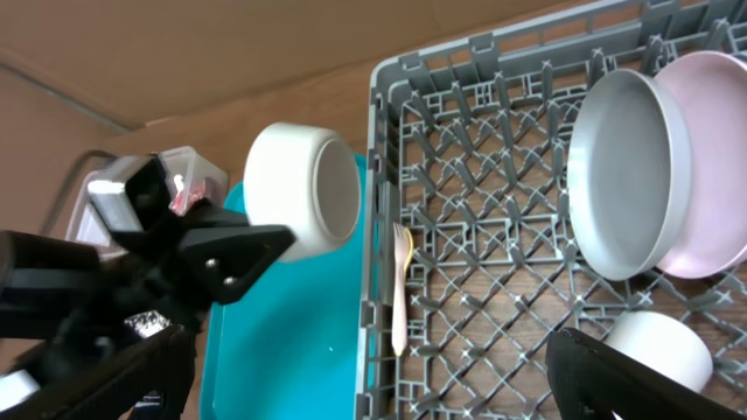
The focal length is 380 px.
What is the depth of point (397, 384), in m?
0.454
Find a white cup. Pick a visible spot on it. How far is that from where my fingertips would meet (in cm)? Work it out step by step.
Where the fingertips would meet: at (369, 347), depth ≈ 9.5 cm
White cup: at (301, 182), depth ≈ 27.0 cm
Forward = object depth - fingertip depth = 27.0 - 9.5 = 17.5 cm
Right of the fingertips ≈ -4.9 cm
Down from the fingertips ≈ -5.3 cm
Total distance = sqrt(forward^2 + right^2 + down^2) = sqrt(17.5^2 + (-4.9)^2 + (-5.3)^2) = 18.9 cm
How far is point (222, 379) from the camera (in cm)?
58.8
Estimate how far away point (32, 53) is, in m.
0.739
